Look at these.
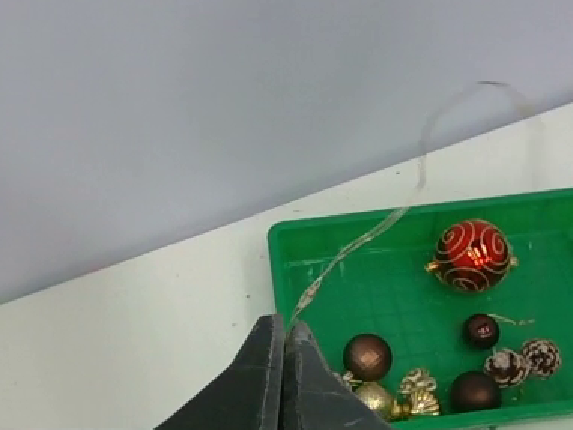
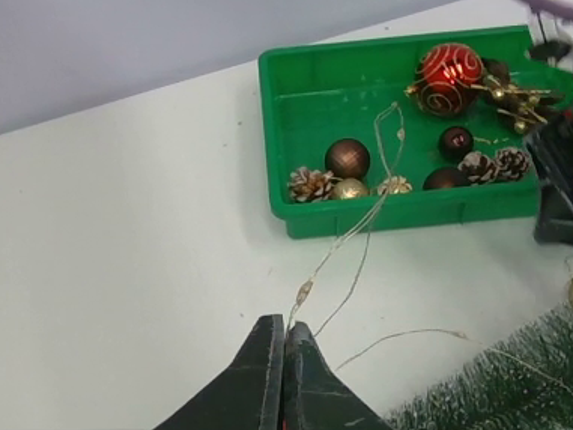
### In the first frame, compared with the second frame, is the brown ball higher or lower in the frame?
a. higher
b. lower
b

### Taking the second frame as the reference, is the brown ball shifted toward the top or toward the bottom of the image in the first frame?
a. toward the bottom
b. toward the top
a

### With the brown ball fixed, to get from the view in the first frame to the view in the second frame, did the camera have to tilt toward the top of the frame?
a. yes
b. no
b

